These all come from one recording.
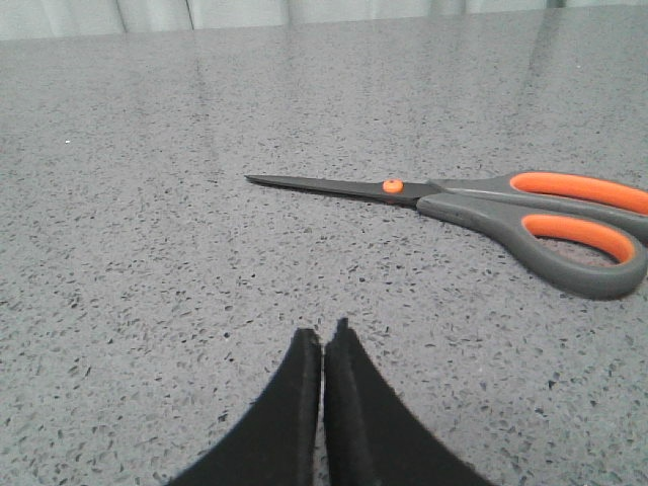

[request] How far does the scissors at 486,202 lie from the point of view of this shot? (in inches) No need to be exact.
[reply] It's 9 inches away.
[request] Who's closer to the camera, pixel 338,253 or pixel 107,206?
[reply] Pixel 338,253 is nearer.
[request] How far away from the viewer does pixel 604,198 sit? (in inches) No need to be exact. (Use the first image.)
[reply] Its depth is about 9 inches.
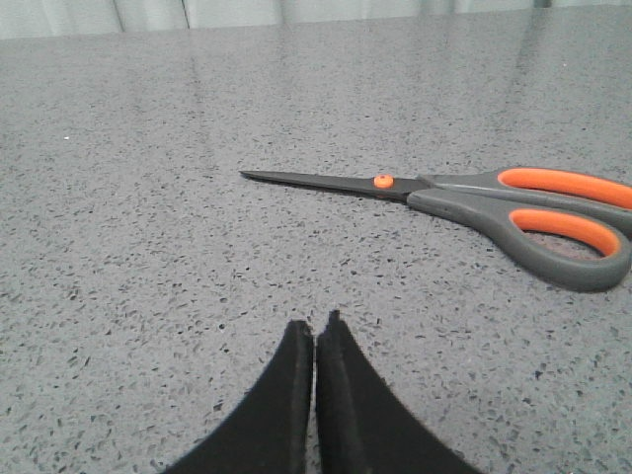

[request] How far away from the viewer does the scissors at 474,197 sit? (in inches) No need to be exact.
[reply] About 9 inches from the camera.
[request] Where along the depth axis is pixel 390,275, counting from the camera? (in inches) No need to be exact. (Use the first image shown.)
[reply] 8 inches, roughly.
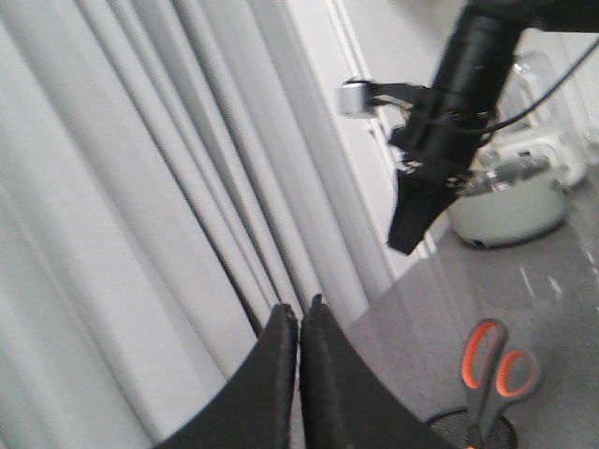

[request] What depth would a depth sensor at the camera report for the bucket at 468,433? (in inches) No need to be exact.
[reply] 16 inches.
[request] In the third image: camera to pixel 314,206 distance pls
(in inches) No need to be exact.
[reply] Its depth is about 37 inches.
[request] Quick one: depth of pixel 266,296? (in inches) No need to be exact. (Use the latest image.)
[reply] It's roughly 32 inches from the lens.
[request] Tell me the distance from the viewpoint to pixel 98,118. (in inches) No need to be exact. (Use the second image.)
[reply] It's roughly 14 inches from the lens.
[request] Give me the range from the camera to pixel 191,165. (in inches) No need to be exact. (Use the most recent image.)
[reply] Roughly 29 inches.
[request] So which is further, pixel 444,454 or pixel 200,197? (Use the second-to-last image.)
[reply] Pixel 200,197 is more distant.
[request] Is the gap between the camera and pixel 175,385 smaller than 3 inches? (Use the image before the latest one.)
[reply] No
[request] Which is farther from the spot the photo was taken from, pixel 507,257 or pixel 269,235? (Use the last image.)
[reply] Pixel 507,257 is more distant.
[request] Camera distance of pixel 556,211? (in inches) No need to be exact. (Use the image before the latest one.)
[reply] Somewhere near 9 inches.
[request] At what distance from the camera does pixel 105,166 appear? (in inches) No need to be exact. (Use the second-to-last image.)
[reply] 12 inches or so.
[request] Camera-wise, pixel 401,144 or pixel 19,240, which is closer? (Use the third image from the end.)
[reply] That's pixel 19,240.
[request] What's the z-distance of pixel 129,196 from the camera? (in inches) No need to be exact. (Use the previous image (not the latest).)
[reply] The camera is 10 inches from pixel 129,196.
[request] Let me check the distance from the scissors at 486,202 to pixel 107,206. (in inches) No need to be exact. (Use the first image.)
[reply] Estimated: 7 inches.
